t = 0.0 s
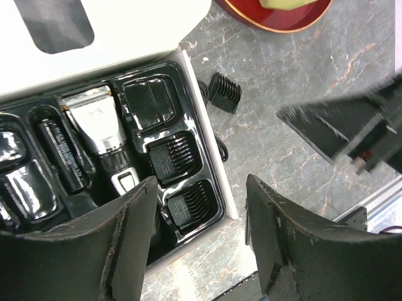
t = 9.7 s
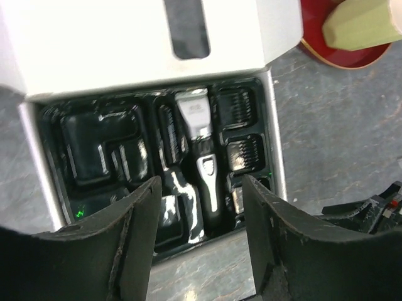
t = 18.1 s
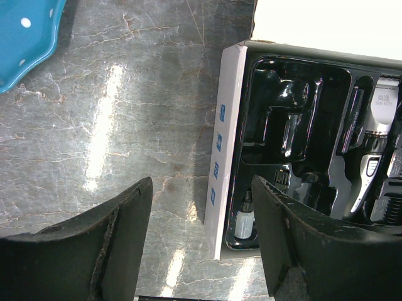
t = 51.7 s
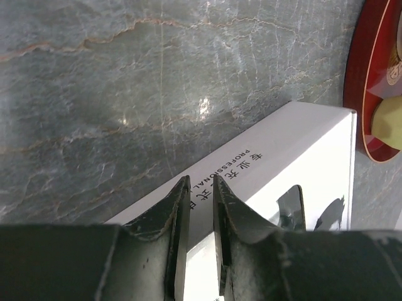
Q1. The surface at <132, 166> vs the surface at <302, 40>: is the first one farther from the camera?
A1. No.

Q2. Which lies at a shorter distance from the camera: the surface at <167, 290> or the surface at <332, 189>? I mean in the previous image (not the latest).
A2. The surface at <332, 189>.

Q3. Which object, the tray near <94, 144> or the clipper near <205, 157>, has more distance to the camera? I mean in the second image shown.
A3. The clipper.

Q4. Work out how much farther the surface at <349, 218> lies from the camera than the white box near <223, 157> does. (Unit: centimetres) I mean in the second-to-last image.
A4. 7.5 centimetres.

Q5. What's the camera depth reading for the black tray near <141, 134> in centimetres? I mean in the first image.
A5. 24.4 centimetres.

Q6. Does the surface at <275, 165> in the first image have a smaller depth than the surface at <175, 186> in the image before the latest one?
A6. No.

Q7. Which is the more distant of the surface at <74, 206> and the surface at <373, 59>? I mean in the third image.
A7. The surface at <74, 206>.

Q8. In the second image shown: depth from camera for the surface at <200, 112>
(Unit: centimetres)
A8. 29.6 centimetres.

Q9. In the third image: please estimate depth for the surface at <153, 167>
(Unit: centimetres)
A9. 27.0 centimetres.

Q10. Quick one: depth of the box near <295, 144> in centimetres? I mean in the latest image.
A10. 17.6 centimetres.

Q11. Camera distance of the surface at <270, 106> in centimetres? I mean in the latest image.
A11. 22.5 centimetres.

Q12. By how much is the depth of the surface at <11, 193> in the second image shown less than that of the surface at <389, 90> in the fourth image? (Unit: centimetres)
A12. 9.6 centimetres.

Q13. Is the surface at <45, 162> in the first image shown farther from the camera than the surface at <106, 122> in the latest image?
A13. Yes.

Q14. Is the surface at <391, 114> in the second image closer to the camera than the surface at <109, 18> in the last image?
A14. No.

